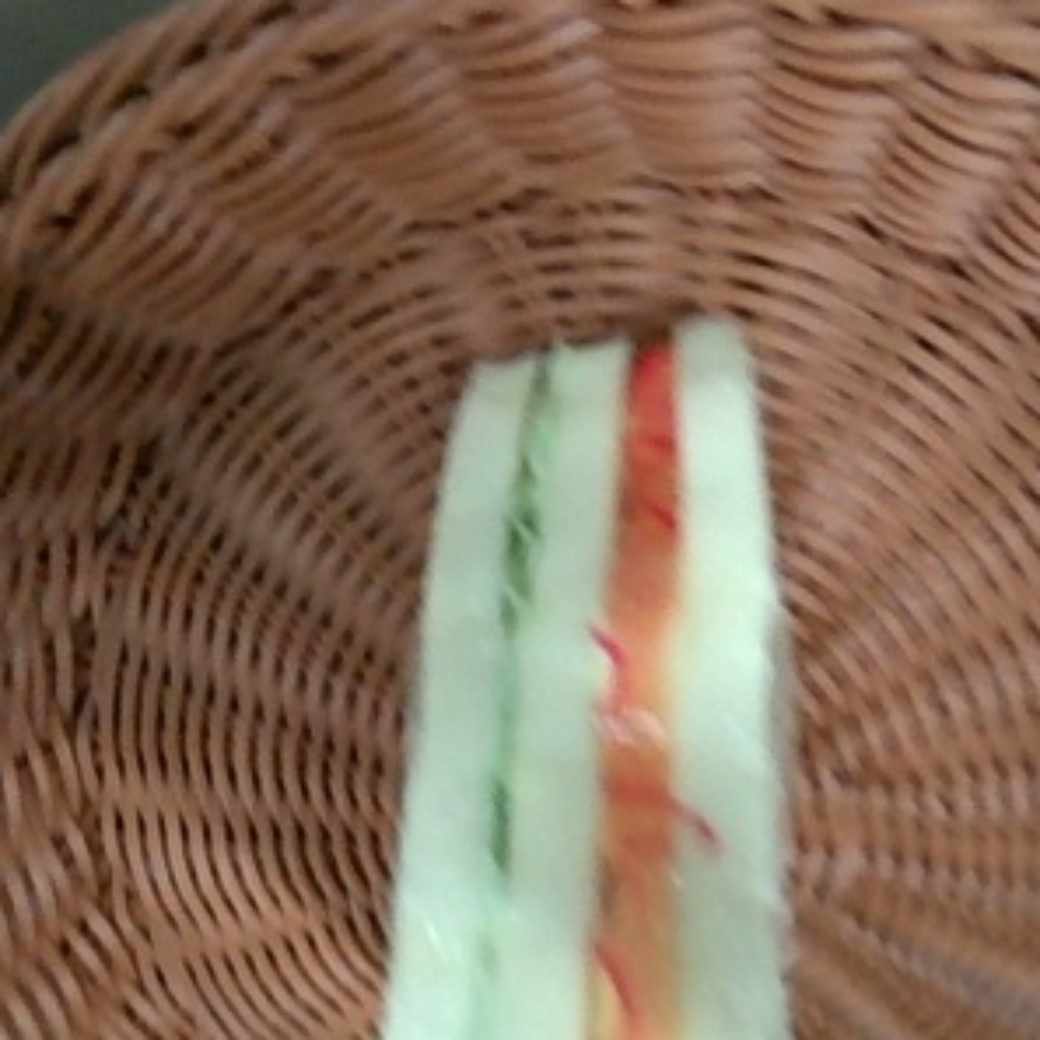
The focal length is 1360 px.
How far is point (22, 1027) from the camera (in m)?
0.254
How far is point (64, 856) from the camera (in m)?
0.258
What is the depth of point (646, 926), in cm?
16.7
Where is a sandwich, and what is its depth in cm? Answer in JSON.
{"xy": [593, 831], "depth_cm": 17.2}
